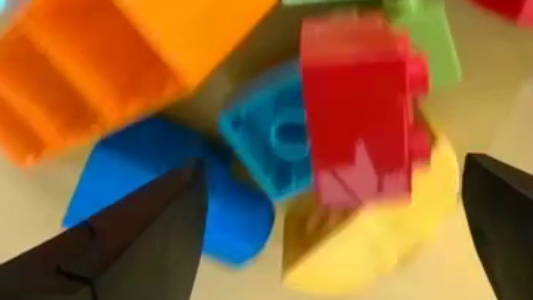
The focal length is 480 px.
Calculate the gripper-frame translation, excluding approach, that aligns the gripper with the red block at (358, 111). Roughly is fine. 0.00 metres to the right and 0.02 metres up, roughly.
